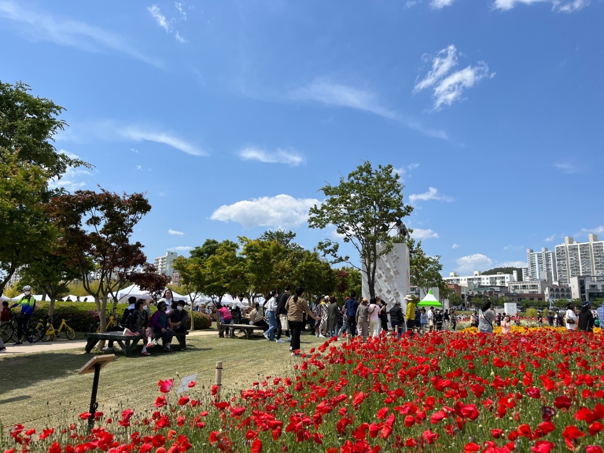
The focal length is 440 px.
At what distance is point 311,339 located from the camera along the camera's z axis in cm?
1473

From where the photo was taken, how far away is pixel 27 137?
20.5 m

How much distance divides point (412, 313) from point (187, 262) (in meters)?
14.7

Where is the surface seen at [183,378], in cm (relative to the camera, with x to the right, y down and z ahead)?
(-109, 140, 400)

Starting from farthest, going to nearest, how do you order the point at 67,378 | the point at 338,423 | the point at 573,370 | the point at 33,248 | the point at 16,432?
the point at 33,248 > the point at 67,378 > the point at 573,370 > the point at 16,432 > the point at 338,423

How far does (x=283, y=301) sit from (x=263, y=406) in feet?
29.8

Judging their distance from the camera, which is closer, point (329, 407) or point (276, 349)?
point (329, 407)

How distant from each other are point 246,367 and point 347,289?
31670mm

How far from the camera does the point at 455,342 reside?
6363 mm

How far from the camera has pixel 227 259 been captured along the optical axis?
23.3 metres

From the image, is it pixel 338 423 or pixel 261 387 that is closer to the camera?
pixel 338 423

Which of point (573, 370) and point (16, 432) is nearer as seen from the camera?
point (16, 432)

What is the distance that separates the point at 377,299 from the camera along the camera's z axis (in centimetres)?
1605

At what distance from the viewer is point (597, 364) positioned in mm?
5980

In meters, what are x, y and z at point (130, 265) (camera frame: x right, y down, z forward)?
(-4.81, 1.10, 12.21)

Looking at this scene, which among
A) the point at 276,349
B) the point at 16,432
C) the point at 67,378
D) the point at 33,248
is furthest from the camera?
the point at 276,349

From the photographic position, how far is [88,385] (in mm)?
7391

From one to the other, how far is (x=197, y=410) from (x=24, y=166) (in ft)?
30.4

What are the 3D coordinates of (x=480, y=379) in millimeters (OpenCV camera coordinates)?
(1637, 1399, 3980)

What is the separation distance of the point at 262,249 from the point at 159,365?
1304cm

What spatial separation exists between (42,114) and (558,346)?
2500 centimetres

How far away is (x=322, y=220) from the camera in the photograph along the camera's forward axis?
75.1 feet

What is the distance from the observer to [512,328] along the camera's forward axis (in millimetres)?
19312
